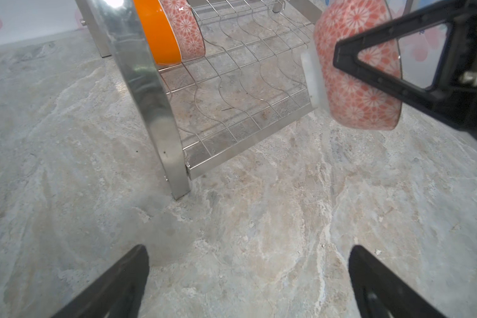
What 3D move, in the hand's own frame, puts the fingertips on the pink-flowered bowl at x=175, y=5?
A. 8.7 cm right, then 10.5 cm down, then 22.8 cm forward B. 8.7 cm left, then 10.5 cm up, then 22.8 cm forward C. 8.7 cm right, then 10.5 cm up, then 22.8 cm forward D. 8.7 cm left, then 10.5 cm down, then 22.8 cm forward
B. 8.7 cm left, then 10.5 cm up, then 22.8 cm forward

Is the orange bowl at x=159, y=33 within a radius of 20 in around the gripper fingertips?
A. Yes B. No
A. Yes

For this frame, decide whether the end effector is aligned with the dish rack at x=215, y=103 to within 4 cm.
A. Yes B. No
B. No

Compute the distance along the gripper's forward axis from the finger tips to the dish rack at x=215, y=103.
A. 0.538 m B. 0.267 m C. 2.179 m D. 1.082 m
B. 0.267 m

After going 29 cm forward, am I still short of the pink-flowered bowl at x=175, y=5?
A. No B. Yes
A. No

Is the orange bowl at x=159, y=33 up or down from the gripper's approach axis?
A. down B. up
B. up

